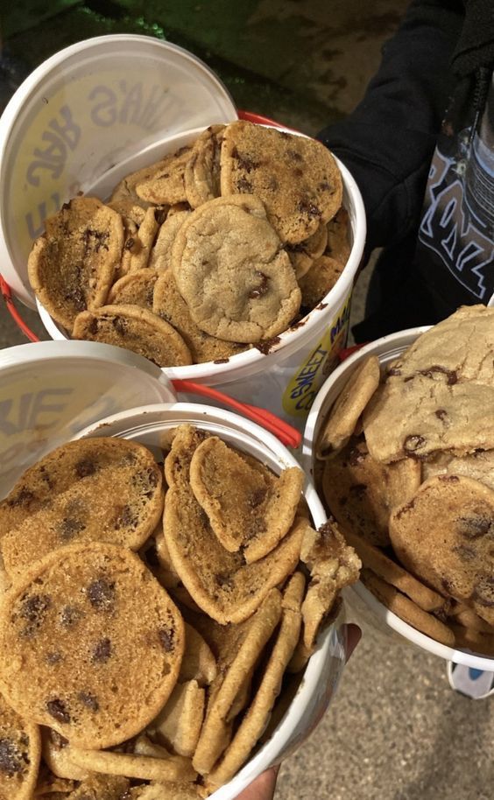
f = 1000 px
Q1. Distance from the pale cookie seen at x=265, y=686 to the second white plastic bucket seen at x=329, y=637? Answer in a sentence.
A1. A string stretched from the second white plastic bucket seen at x=329, y=637 to the pale cookie seen at x=265, y=686 would measure 1.4 inches.

